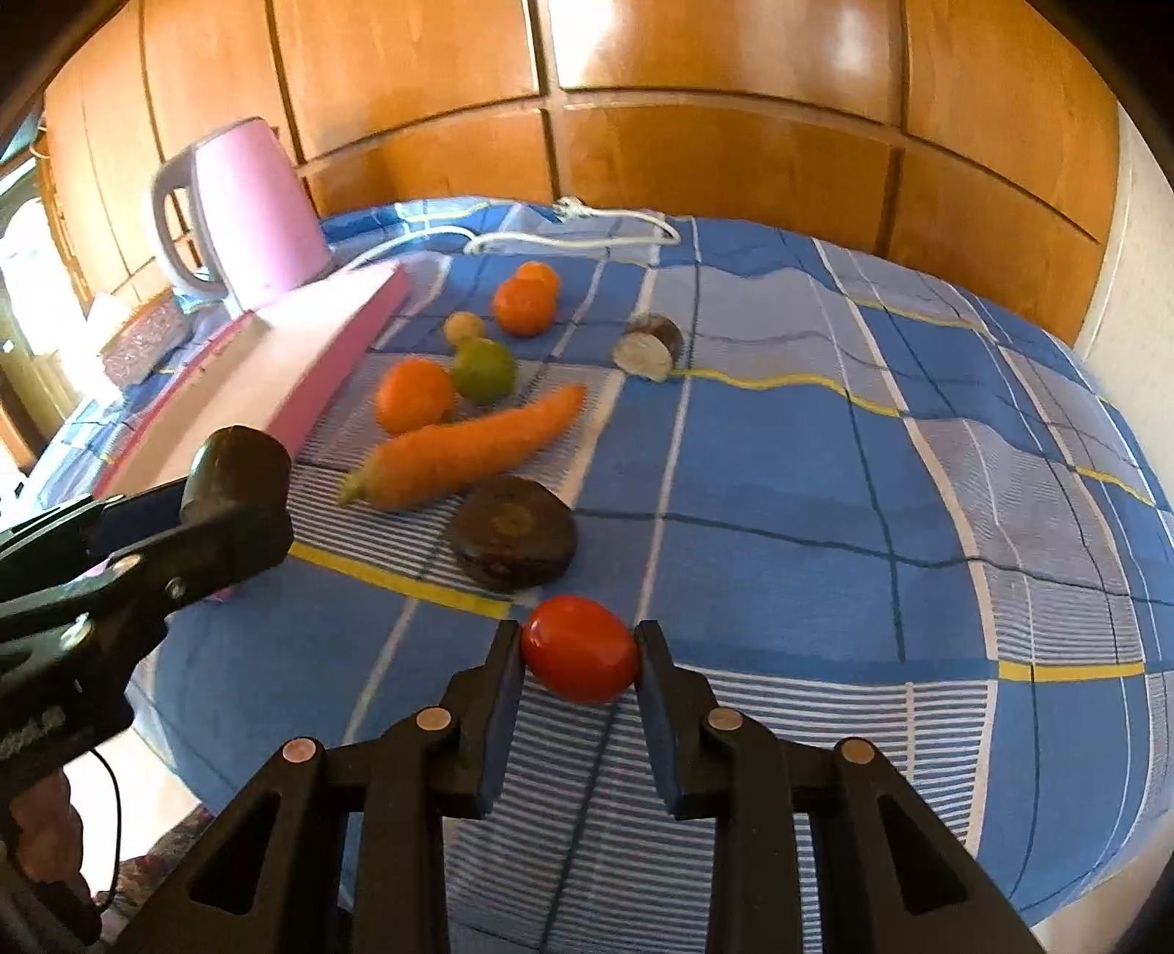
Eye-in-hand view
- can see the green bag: No.
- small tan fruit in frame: Yes.
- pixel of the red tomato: (584, 650)
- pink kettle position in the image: (250, 213)
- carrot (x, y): (470, 448)
